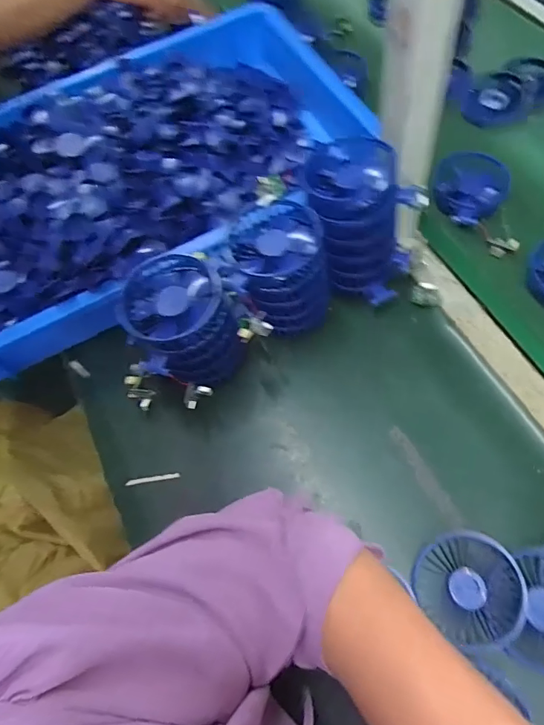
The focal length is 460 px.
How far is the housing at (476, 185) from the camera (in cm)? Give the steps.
Endpoints: (431, 189), (509, 189)
Physical size: about 9.7 cm
Apparent size = 509 - 431 = 78 px
Depth = focal length * physical size / apparent size = 460 * 9.7 / 78 = 57.2 cm
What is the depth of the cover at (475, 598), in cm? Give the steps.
Endpoints: (468, 530), (469, 652)
Physical size: about 10.5 cm
Apparent size = sqrt((469 - 468)^2 + (652 - 530)^2) = 122 px
Depth = focal length * physical size / apparent size = 460 * 10.5 / 122 = 39.6 cm
